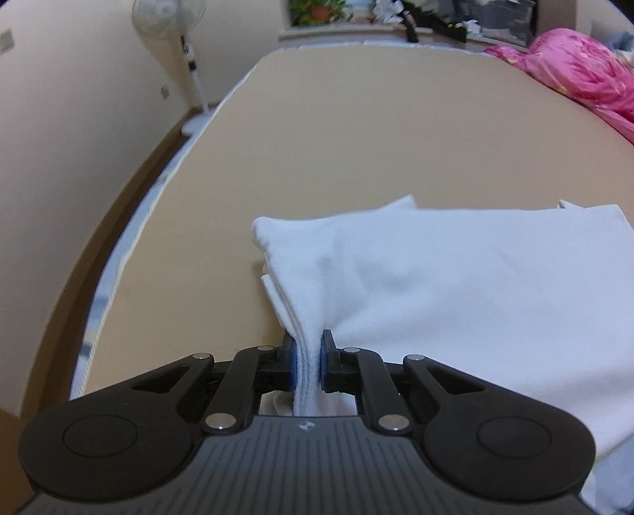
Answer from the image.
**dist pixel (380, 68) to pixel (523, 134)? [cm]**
about 51.1 centimeters

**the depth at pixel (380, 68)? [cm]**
about 75.5 centimeters

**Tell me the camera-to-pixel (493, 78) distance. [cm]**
about 72.6 centimeters

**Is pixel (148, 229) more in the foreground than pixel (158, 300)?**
no

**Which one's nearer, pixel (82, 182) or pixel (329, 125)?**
pixel (329, 125)

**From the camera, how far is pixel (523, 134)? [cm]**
about 45.1 centimeters

